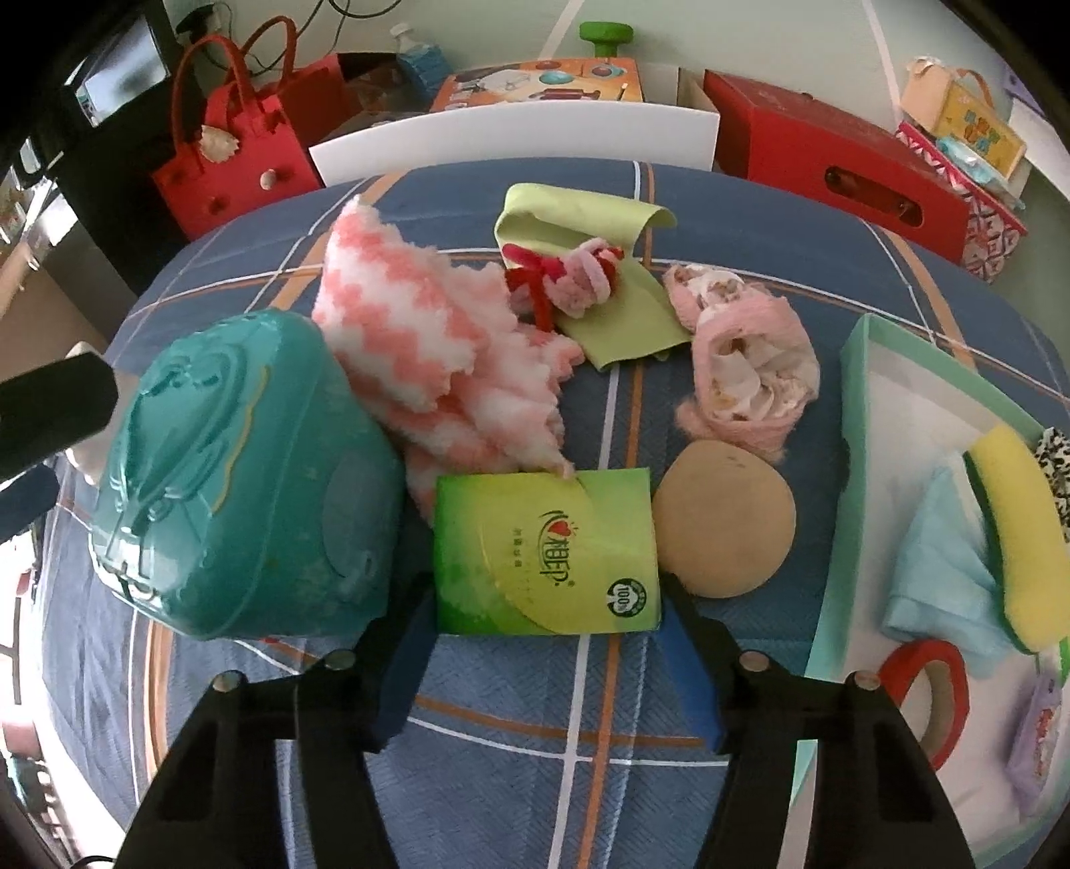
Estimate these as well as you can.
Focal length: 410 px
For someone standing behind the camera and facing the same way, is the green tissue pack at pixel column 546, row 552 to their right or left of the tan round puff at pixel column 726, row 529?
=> left
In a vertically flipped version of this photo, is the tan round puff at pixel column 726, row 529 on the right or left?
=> right
